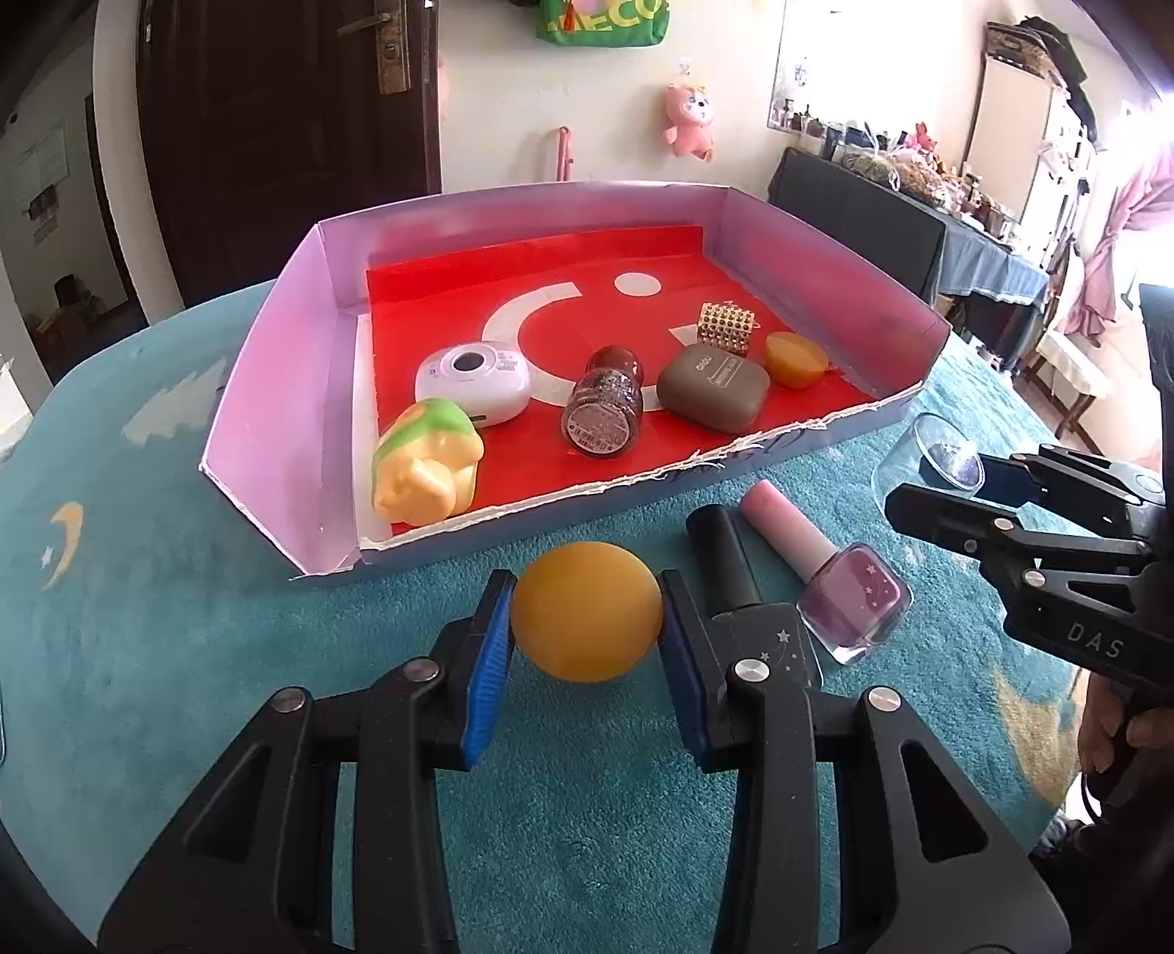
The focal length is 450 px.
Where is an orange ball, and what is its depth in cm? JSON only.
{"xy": [585, 607], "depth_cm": 10.3}
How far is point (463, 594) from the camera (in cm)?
14.2
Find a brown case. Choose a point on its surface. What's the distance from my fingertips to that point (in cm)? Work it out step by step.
Where the fingertips would meet: at (581, 585), depth ≈ 13.1 cm
Brown case: at (706, 385), depth ≈ 19.0 cm
Ahead = object depth - fingertip depth = 19.0 - 13.1 = 5.9 cm
Right of the fingertips ≈ 5.4 cm
Down from the fingertips ≈ -7.1 cm
Total distance = sqrt(ahead^2 + right^2 + down^2) = sqrt(5.9^2 + 5.4^2 + (-7.1)^2) = 10.7 cm
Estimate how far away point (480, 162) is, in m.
0.97
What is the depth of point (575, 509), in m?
0.14
